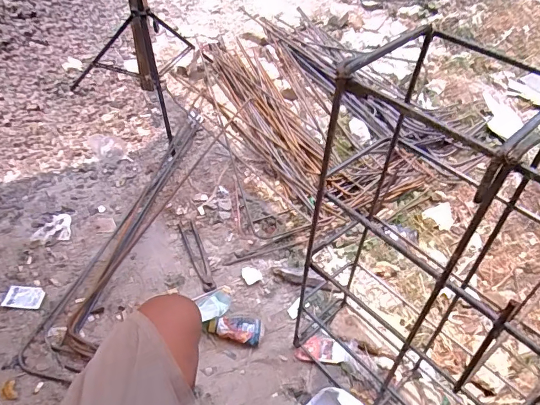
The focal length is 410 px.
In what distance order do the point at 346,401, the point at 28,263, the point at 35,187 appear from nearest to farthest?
the point at 346,401
the point at 28,263
the point at 35,187

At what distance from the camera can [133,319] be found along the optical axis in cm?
60.3

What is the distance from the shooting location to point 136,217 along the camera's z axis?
4.103 feet

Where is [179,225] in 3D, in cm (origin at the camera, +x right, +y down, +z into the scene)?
(-27.1, 7.0, 124.1)

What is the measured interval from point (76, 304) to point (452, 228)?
1.078 metres

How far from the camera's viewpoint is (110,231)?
1.208m

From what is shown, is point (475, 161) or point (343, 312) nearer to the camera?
point (343, 312)

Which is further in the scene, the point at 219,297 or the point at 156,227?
the point at 156,227

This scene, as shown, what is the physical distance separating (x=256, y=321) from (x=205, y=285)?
176 mm

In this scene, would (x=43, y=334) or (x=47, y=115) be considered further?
(x=47, y=115)

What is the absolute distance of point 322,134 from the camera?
1.531m

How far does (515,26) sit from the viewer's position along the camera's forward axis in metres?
1.968

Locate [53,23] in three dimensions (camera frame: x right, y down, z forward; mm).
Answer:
(-907, -747, 1749)

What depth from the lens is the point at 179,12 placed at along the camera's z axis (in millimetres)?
2064

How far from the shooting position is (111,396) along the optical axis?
1.683 feet

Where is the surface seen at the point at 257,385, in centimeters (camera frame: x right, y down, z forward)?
(-2.8, 43.0, 96.4)

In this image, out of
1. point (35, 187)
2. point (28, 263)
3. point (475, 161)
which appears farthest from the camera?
point (475, 161)

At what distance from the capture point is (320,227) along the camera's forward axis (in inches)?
49.08

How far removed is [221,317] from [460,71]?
4.994 feet

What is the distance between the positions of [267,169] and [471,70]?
3.592 feet

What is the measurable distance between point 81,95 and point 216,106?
1.704 ft

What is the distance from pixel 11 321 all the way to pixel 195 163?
0.681 metres

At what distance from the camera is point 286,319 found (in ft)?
3.577
